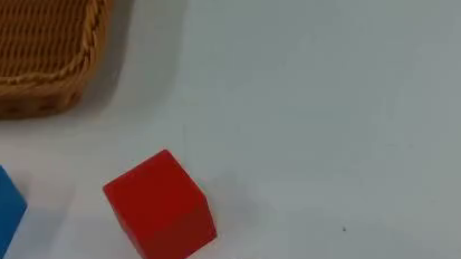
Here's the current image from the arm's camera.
Query: If a hand at the photo's centre retreats from the red cube seen at (159, 205), does it go left or right?
Result: Right.
Query: Would tapping the red cube seen at (159, 205) from the left move it closer to the middle of the image?
Result: Yes.
